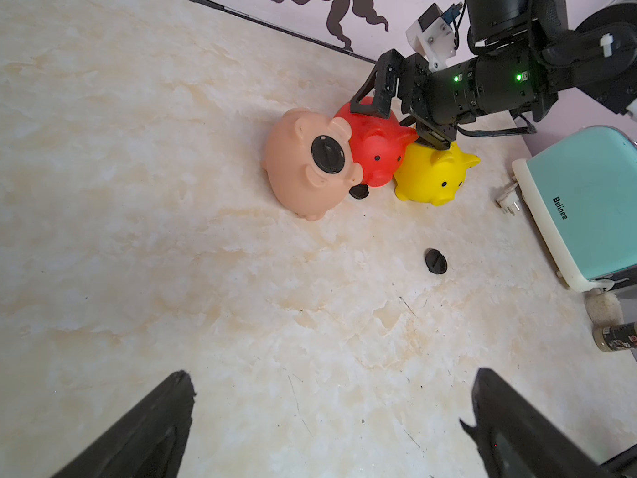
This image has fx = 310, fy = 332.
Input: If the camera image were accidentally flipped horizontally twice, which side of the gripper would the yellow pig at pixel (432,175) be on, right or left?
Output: right
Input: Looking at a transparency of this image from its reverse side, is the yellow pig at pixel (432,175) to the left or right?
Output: left
